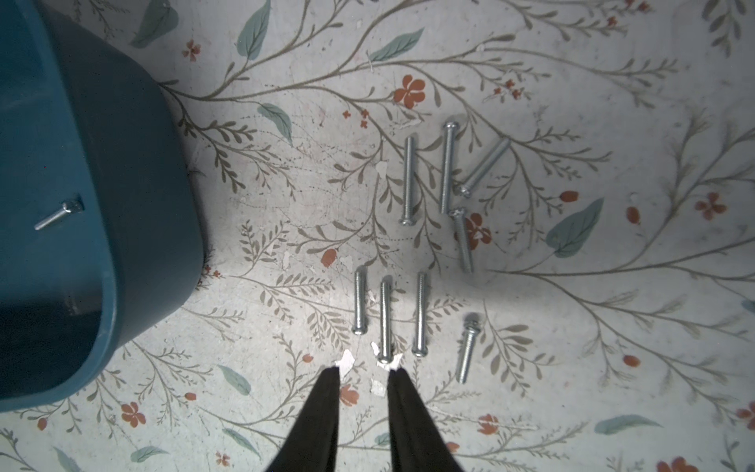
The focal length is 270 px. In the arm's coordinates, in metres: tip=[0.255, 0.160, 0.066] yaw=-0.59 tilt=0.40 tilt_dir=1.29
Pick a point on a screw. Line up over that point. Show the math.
Screw: pixel (481, 171)
Spot straight below the gripper: (381, 320)
Error right in the picture ≈ 0.049 m
Error up in the picture ≈ 0.076 m
Picture right, in the arm's axes = (cos(yaw), sin(yaw)) = (cos(-0.59), sin(-0.59)) = (0.831, -0.556)
Picture up, in the arm's axes = (-sin(yaw), cos(yaw)) = (0.556, 0.831)
Move = error right × picture right + error up × picture up = 0.049 × (0.831, -0.556) + 0.076 × (0.556, 0.831) = (0.083, 0.036) m
Goal = tip + move = (0.255, 0.160) + (0.083, 0.036) = (0.338, 0.196) m
Length of the move = √(0.083² + 0.036²) = 0.090 m
Lined up already (within 0.02 m)? 0.090 ≥ 0.02, so no
